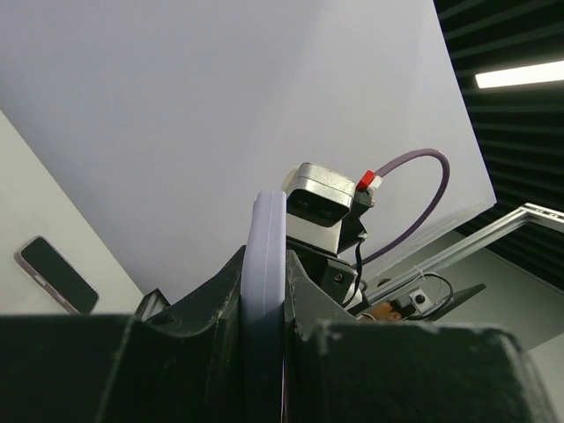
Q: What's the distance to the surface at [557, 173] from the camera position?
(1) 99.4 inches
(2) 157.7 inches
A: 1
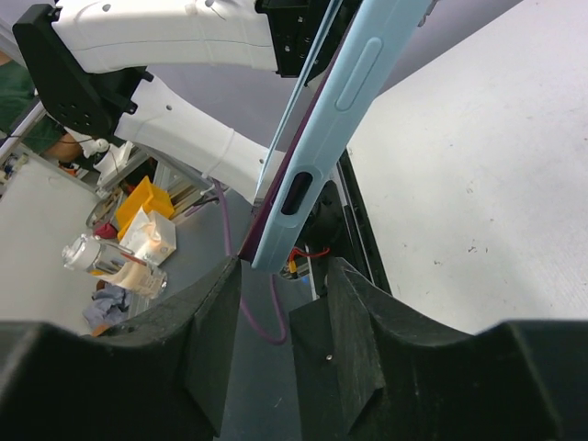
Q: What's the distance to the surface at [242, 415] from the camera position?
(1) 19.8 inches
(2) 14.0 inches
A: 1
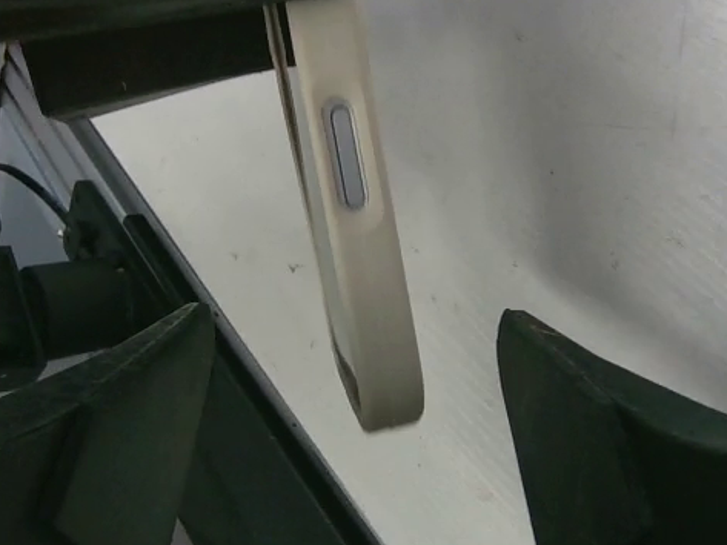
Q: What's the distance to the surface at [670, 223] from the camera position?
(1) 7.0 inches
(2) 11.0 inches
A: 1
